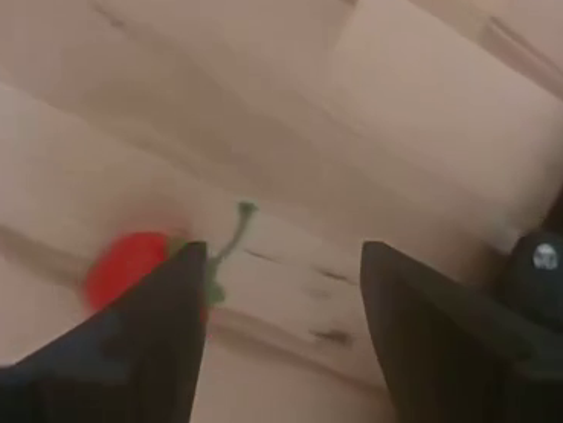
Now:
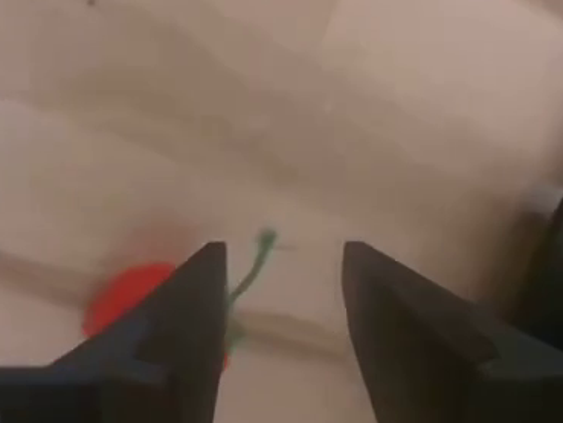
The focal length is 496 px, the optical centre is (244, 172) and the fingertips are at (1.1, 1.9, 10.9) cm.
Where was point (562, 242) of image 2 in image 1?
[516, 274]
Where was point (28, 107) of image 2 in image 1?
[54, 109]
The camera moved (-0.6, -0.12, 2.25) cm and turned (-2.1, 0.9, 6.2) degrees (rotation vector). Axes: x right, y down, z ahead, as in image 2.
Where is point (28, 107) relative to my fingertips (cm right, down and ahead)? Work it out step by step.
Match in image 1: (54, 109)
Lens distortion: small, but there's too little parallax to triangulate reliably
Depth by eye ≈ 14.6 cm
Right of the camera = (x - centre x) * depth / focal length = (28 - 244) * 14.6 / 496 = -6.4 cm
Down from the camera = (y - centre y) * depth / focal length = (107 - 172) * 14.6 / 496 = -1.9 cm
From the fingertips = (right, down, depth) - fingertips = (-6.4, -1.9, 14.6) - (1.1, 1.9, 10.9) = (-7.5, -3.8, 3.7) cm
Between the fingers? no
